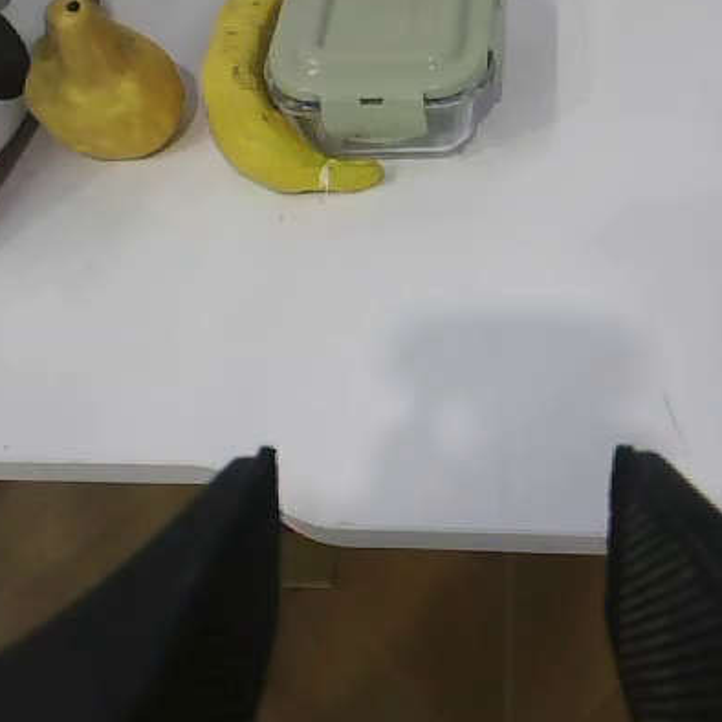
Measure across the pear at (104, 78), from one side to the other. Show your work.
Physical span ~ 6.9 cm
Edge pixels: (55, 136), (143, 35)
Apparent span = sqrt((143 - 55)**2 + (136 - 35)**2) = 134 px
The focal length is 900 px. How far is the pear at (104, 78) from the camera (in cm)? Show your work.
Distance from the camera = focal length * physical span / apparent span = 900 * 6.9 / 134 = 46.3 cm
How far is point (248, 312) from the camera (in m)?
0.412
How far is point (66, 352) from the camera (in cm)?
40.7
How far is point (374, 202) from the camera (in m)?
0.445
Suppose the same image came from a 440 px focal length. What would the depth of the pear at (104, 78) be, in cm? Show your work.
Distance from the camera = focal length * physical span / apparent span = 440 * 6.9 / 134 = 22.7 cm
